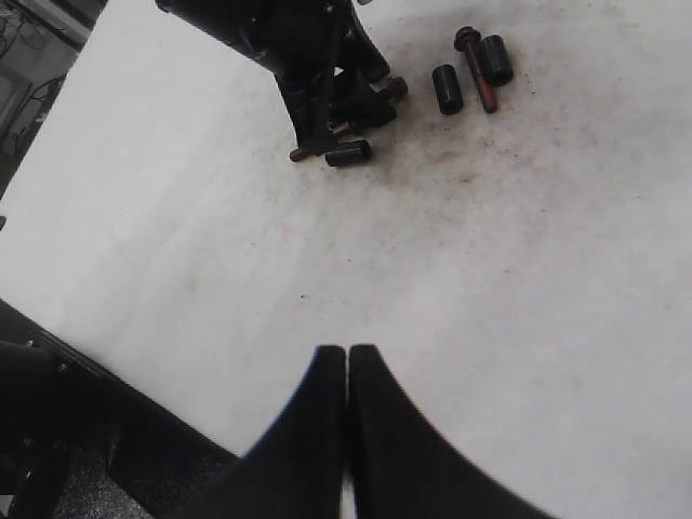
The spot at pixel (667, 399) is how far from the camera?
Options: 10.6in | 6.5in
10.6in

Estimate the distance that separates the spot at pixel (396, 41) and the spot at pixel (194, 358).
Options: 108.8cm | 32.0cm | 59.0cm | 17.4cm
32.0cm

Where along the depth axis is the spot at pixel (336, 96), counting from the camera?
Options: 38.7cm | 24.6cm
38.7cm

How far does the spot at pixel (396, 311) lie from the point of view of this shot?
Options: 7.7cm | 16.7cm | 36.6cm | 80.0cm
36.6cm

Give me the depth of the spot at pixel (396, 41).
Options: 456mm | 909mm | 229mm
456mm

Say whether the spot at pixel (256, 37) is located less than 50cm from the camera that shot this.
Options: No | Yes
Yes

